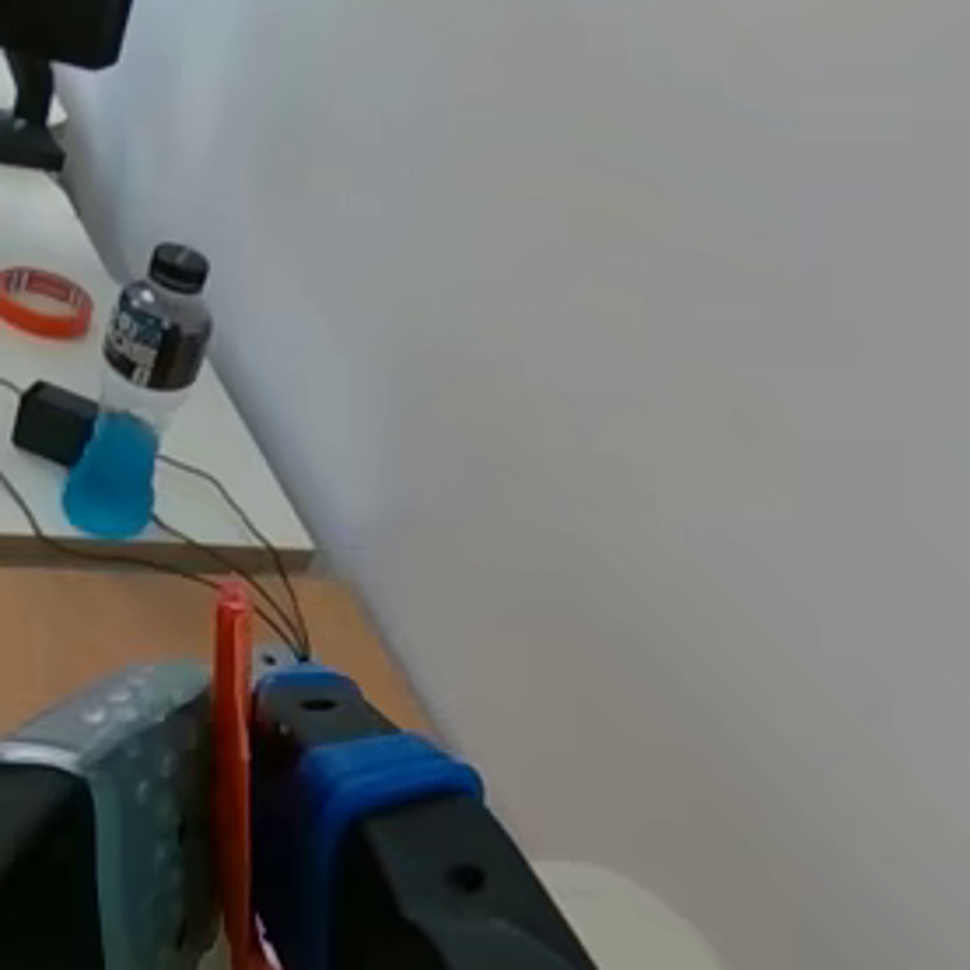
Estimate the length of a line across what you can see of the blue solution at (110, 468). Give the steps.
Physical size ≈ 9.5 cm
Opposite edges: (106, 537), (115, 411)
Size in pixels = √((115 - 106)² + (537 - 411)²) = 126 px
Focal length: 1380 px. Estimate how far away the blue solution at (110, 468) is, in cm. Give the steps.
Distance = focal length · physical size / size in pixels = 1380 · 9.5 / 126 = 104.0 cm
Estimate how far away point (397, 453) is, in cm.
105.9
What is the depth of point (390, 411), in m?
1.07
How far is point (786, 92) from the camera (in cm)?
72.8
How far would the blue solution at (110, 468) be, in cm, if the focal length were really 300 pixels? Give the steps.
Distance = focal length · physical size / size in pixels = 300 · 9.5 / 126 = 22.6 cm
